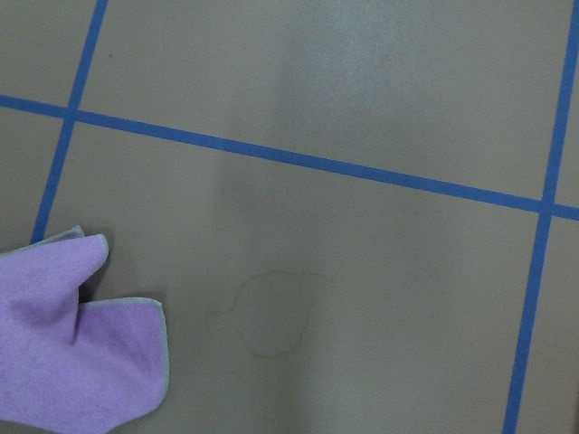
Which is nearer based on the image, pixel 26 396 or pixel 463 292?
pixel 26 396

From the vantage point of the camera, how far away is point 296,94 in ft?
1.15

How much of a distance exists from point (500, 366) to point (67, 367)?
322mm

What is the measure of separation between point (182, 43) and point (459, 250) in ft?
0.95

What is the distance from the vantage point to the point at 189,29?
1.178ft

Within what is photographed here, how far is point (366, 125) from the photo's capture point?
13.65 inches

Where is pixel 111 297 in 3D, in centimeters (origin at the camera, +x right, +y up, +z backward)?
(-14.7, -6.8, -34.4)

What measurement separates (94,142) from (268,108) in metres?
0.15

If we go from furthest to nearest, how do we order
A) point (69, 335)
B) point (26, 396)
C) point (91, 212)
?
point (91, 212) → point (69, 335) → point (26, 396)

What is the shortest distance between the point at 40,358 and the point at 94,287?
74mm

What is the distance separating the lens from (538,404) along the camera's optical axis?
1.058 feet

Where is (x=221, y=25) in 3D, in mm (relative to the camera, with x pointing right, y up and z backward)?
(-60, 163, -358)

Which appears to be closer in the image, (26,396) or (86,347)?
(26,396)

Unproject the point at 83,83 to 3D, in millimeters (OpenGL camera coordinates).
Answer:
(-177, 113, -358)

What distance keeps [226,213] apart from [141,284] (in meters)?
0.09

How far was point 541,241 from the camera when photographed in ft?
1.09

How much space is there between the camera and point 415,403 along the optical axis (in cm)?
32.6

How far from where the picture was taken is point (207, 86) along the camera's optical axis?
0.35 meters

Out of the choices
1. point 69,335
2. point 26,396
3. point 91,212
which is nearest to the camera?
point 26,396

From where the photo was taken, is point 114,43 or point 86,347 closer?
point 86,347

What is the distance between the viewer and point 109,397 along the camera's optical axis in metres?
0.30

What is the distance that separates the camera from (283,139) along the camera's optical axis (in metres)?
0.35

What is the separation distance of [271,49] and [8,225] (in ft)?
0.88
